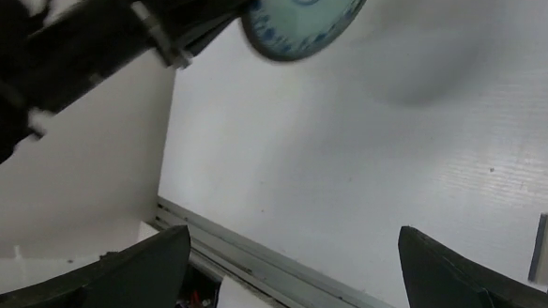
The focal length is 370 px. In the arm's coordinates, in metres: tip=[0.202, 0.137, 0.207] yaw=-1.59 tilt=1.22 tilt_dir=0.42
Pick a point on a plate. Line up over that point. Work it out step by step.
Plate: at (308, 3)
Going straight down, the gripper lands at: (496, 237)
Error right in the picture ≈ -0.082 m
Error up in the picture ≈ 0.181 m
Picture right, in the arm's axes = (cos(yaw), sin(yaw)) = (cos(-1.59), sin(-1.59)) = (-0.019, -1.000)
Picture up, in the arm's axes = (-sin(yaw), cos(yaw)) = (1.000, -0.019)
Move = error right · picture right + error up · picture up = -0.082 · (-0.019, -1.000) + 0.181 · (1.000, -0.019) = (0.183, 0.079) m
New position = tip + move = (0.202, 0.137) + (0.183, 0.079) = (0.385, 0.216) m
Distance to move = √(0.183² + 0.079²) = 0.199 m
Already lined up (within 0.02 m)? 0.199 ≥ 0.02, so no
